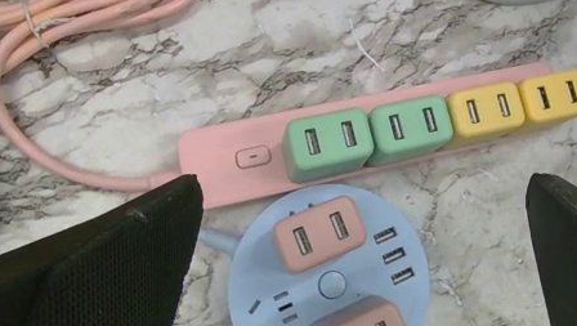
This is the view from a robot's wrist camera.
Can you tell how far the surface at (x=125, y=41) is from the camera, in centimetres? ~34.7cm
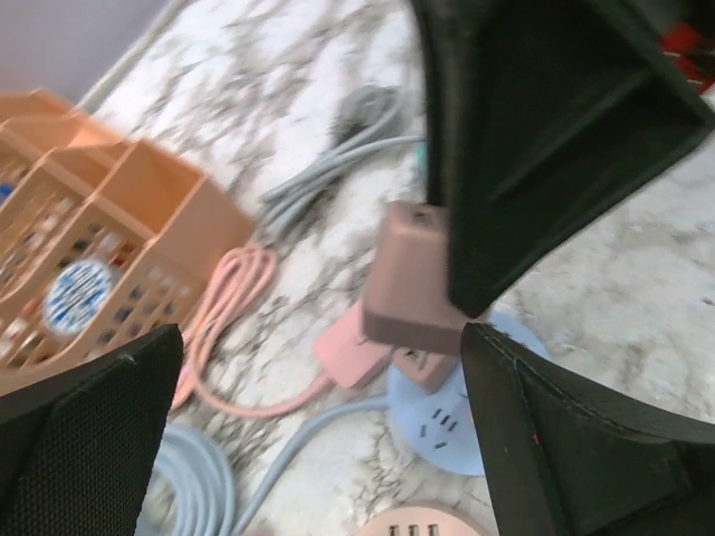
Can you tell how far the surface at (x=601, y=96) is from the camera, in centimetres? ~11.5cm
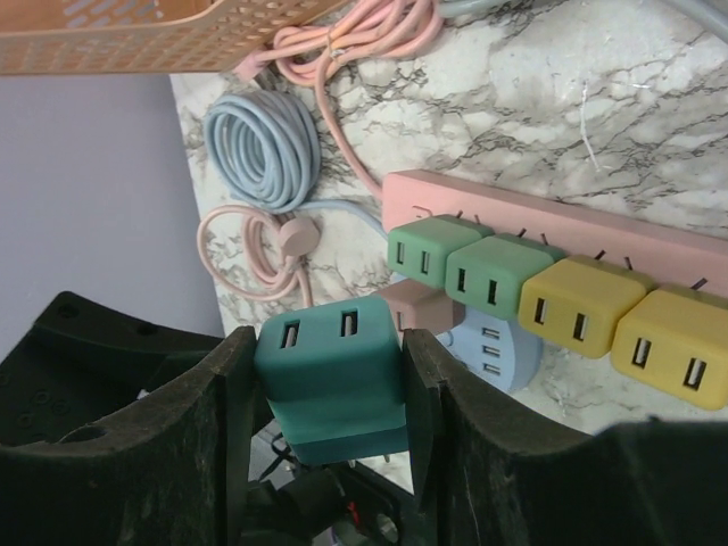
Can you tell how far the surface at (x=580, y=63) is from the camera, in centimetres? ~24.3cm
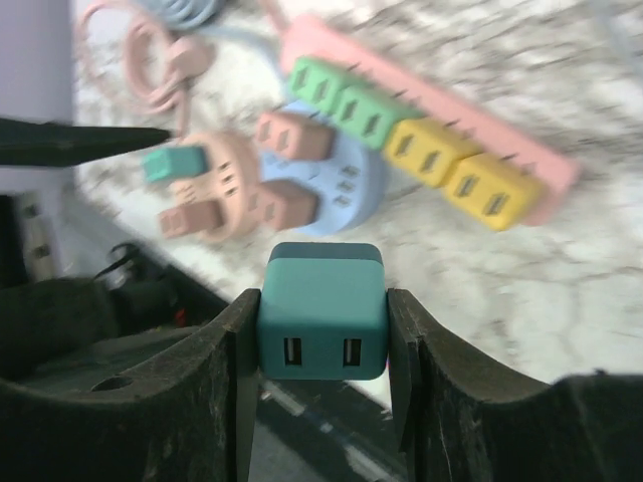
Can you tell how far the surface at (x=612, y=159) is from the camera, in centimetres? ~24.0cm
